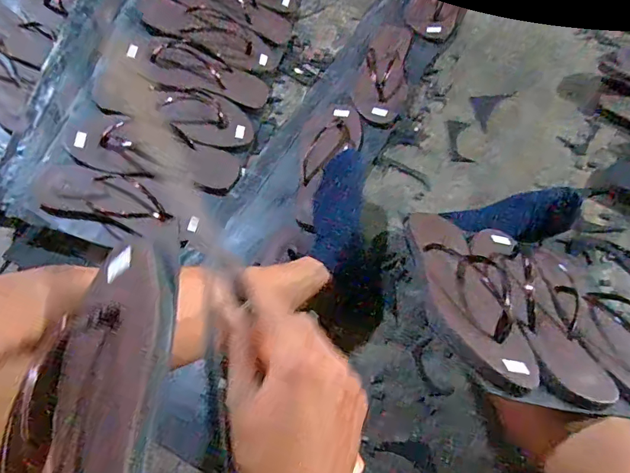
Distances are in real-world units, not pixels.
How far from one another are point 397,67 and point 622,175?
1.320 ft

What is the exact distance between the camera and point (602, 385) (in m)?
0.42

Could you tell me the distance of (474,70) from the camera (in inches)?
33.24

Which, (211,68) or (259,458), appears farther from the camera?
(211,68)

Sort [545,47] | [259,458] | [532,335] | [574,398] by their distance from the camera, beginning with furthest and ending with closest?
[545,47], [532,335], [574,398], [259,458]

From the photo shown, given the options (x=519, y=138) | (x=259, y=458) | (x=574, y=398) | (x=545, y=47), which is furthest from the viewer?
(x=545, y=47)

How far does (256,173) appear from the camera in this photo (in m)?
0.74

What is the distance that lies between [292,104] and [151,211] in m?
0.32

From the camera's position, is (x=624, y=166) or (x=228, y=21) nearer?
(x=624, y=166)

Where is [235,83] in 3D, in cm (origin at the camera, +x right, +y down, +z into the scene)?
(-13.8, -26.3, 80.3)

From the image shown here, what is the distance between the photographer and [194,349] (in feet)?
0.90

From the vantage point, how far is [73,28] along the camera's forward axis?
2.517 feet

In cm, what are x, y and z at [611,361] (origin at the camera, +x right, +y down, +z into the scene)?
(29.5, 12.5, 46.3)

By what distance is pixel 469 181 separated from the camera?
0.73 metres

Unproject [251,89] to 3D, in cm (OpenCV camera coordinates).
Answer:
(-11.1, -25.6, 81.2)

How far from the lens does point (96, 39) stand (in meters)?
0.76

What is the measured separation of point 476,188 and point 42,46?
2.383 feet

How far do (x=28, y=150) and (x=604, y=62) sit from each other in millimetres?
978

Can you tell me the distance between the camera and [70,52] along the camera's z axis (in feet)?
2.45

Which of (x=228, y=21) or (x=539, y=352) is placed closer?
(x=539, y=352)

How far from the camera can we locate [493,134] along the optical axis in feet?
2.56

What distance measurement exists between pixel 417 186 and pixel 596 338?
336mm

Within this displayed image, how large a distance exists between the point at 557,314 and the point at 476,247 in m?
0.11
